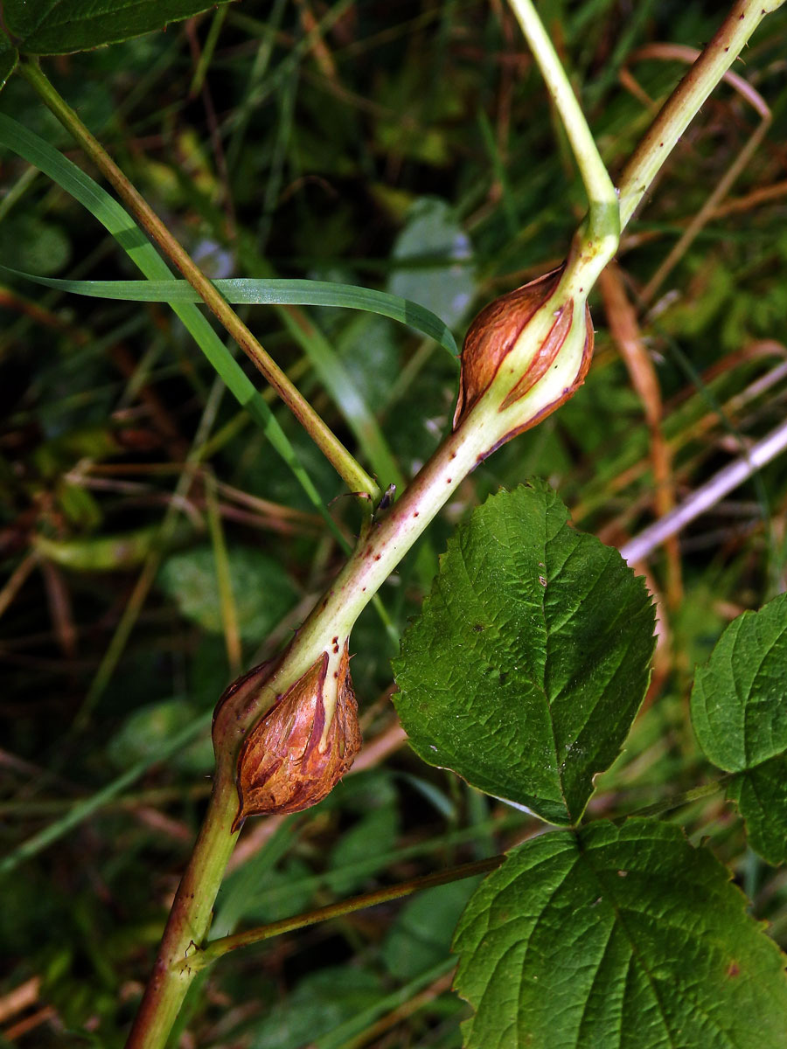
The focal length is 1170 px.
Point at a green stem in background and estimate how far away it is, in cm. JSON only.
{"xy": [205, 288], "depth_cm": 14.3}
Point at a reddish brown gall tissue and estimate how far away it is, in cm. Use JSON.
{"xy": [297, 746], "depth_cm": 13.1}
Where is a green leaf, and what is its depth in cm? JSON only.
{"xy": [526, 655], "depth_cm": 14.9}
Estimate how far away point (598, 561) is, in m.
0.151
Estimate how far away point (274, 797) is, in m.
0.132
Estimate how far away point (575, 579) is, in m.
0.151
